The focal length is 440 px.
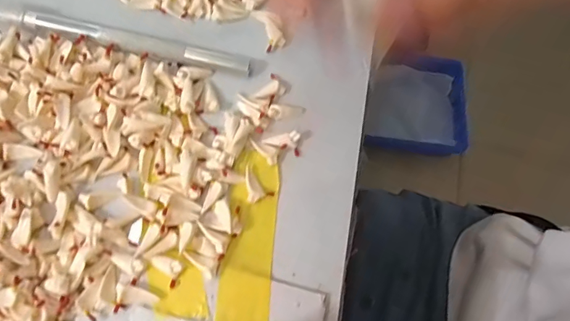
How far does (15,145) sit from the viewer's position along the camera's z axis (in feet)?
0.56

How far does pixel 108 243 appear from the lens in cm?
16.2

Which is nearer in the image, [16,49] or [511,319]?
[16,49]

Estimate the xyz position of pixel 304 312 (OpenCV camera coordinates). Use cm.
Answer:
(0.7, 5.8, 16.7)

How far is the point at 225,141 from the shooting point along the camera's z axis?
0.609 ft

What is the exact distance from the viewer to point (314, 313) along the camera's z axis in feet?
0.55

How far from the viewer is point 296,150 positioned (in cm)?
19.4

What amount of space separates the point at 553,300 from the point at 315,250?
0.18 m

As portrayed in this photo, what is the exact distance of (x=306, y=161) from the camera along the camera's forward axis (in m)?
0.19

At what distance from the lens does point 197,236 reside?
0.17 meters

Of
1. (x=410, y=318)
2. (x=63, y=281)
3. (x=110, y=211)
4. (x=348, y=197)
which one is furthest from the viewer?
(x=410, y=318)

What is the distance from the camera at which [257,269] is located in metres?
0.17

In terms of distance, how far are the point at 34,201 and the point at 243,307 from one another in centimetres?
9.1

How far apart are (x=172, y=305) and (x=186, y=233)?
27 mm

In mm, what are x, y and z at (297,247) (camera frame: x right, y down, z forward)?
(4, 35, 180)

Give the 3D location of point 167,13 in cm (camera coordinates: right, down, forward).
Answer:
(-5.6, -6.9, 20.8)

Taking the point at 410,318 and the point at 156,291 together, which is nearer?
the point at 156,291

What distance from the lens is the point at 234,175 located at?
0.18m

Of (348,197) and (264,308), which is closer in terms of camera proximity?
(264,308)

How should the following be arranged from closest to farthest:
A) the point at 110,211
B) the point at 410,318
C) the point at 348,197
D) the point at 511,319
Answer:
the point at 110,211
the point at 348,197
the point at 511,319
the point at 410,318

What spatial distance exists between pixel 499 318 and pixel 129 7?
29.2cm

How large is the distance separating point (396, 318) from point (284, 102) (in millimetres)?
216

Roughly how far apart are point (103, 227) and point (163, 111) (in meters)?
0.06
